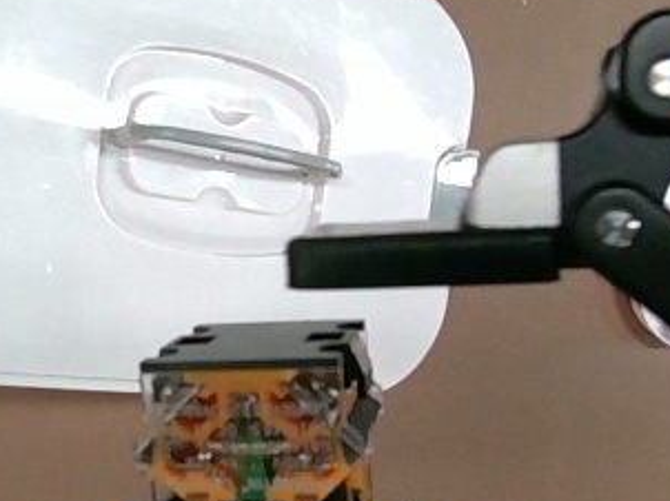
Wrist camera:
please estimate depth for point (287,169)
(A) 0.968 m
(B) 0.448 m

B

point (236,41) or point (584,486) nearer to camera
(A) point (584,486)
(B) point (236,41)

B

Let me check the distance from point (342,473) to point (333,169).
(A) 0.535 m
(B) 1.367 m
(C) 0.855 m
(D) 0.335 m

D

